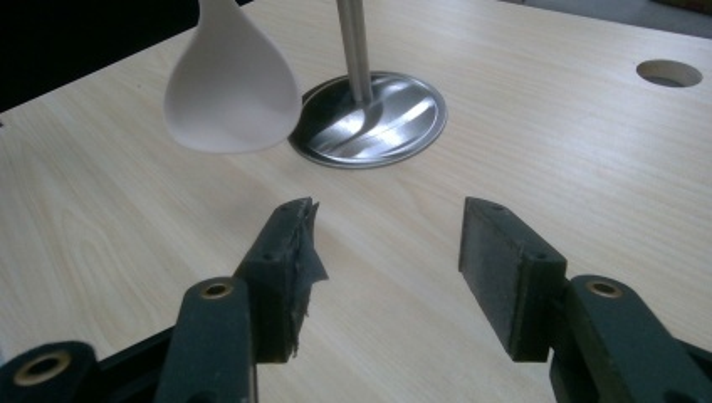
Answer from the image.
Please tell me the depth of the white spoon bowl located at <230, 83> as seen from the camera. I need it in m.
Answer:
0.210 meters
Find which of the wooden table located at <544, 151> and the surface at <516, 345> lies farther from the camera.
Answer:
the wooden table located at <544, 151>
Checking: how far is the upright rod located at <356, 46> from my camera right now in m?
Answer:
0.286 meters
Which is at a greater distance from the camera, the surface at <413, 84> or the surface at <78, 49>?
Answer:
the surface at <78, 49>
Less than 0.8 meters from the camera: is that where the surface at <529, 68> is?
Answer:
yes
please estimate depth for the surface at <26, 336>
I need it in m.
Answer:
0.225 meters
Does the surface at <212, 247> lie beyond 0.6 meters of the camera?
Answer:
no
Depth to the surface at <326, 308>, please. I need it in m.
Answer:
0.216 meters
